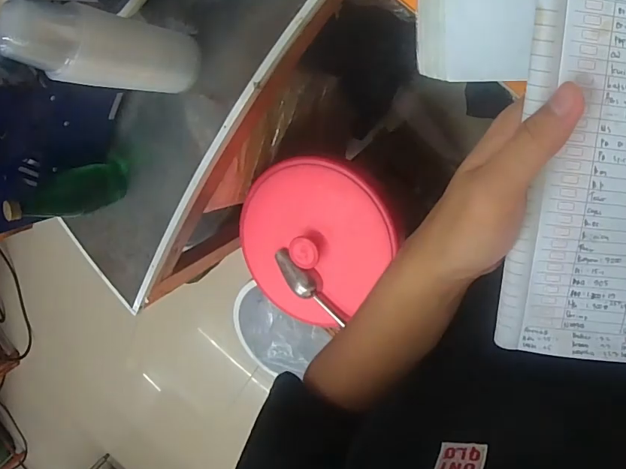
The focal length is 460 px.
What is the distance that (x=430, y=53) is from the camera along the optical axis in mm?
519

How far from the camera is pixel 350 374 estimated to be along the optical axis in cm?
33.4

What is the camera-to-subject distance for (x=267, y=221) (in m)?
0.921

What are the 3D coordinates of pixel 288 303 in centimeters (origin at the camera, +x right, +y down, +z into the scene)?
(-5.5, 14.0, 95.1)

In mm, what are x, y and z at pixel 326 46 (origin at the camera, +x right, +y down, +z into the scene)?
(14, -400, 949)

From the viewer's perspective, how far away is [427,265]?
23.7 centimetres

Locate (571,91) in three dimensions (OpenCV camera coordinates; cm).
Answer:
(10.4, -5.9, 16.1)

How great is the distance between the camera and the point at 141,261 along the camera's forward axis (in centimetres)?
82.7

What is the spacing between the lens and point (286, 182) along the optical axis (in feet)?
2.894

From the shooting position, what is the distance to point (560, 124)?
16.5 cm

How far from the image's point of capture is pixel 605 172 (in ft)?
0.595

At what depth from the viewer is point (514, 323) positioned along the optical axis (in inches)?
9.14
